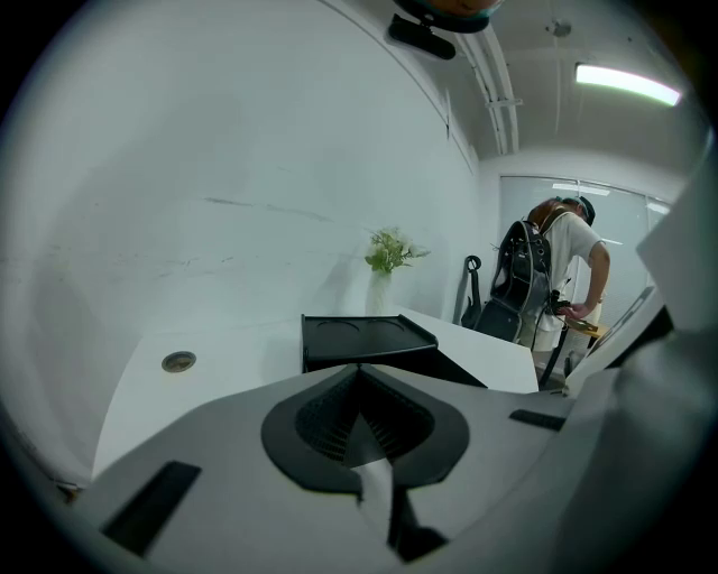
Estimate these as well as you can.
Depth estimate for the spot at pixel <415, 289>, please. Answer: 94.4 cm.
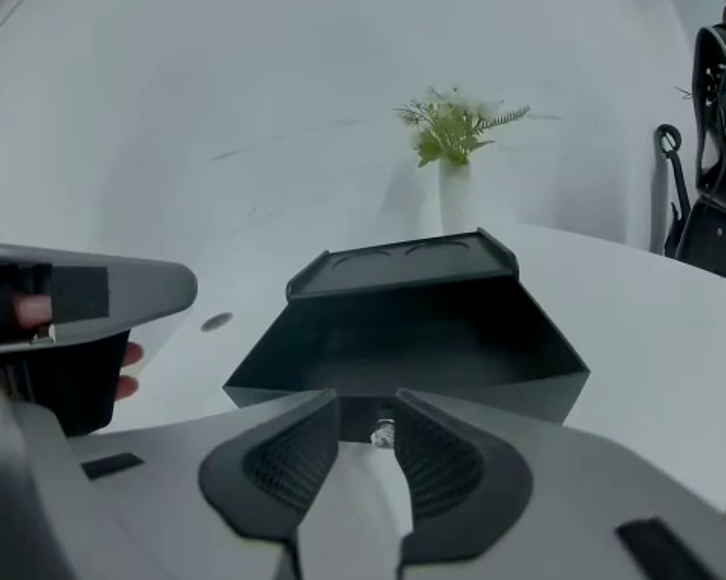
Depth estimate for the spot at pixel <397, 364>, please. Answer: 21.8 cm.
